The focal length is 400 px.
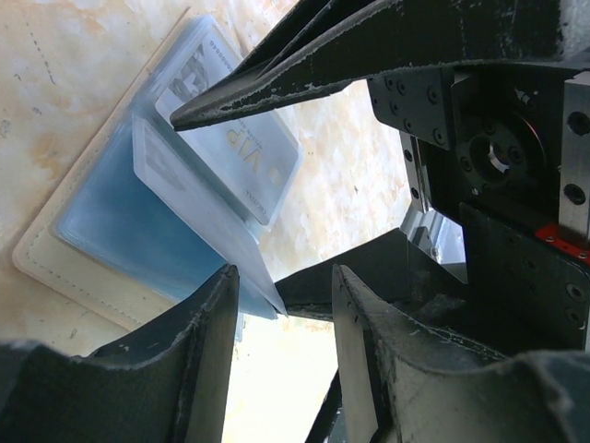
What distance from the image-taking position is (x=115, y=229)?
144 millimetres

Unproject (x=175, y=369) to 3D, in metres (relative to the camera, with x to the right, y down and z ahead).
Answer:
(-0.019, 0.024, 0.063)

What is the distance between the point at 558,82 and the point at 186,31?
152mm

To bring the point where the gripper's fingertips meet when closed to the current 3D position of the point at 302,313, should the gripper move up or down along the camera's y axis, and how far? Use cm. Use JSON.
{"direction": "down", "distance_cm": 2.1}

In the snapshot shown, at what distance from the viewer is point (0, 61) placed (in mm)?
126

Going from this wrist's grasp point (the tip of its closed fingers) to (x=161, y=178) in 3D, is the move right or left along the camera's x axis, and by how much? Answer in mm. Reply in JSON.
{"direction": "left", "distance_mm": 39}

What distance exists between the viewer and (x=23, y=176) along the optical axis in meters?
0.128

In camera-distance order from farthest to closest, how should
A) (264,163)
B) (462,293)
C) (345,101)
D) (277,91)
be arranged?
(345,101) > (264,163) > (462,293) > (277,91)

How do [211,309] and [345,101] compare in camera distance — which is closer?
[211,309]

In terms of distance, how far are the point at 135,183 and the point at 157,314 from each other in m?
0.055

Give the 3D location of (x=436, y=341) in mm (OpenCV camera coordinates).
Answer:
(28, 24, 79)

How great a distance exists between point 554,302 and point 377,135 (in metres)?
0.328

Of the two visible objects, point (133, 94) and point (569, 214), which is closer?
point (569, 214)

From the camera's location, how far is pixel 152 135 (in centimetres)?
15.3

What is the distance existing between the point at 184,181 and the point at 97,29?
0.074 m

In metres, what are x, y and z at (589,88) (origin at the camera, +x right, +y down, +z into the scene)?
(0.067, -0.030, 0.092)

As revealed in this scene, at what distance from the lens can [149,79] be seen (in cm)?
17.4

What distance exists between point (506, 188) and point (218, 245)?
0.103 m

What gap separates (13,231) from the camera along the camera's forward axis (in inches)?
4.85

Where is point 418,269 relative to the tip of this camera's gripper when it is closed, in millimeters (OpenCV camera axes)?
(59, 2, 29)

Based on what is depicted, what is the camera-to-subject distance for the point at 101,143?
0.153 metres

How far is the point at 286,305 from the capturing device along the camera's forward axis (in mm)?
180

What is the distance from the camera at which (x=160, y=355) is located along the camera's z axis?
0.065 metres

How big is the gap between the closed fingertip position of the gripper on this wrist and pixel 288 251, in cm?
10.5

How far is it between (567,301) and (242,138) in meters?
0.148

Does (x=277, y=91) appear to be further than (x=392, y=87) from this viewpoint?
No

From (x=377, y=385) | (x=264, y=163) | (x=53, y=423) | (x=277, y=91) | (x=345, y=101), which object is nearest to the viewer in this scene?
(x=53, y=423)
